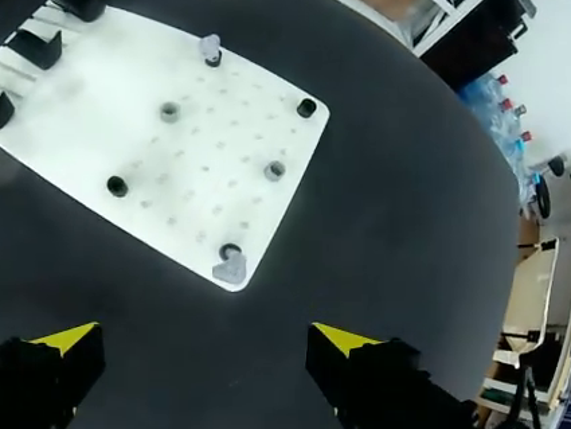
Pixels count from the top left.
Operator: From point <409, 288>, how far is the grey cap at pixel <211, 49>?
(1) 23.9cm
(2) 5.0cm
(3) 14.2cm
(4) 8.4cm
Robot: 1
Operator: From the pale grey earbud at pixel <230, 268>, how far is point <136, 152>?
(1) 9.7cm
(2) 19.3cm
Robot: 1
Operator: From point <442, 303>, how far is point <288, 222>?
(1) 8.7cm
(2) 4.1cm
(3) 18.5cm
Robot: 3
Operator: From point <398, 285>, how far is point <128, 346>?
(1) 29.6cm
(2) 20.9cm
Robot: 2
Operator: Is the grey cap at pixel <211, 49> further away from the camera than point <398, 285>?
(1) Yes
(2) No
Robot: 2
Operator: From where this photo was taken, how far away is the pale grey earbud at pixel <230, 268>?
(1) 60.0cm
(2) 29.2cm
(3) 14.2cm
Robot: 3
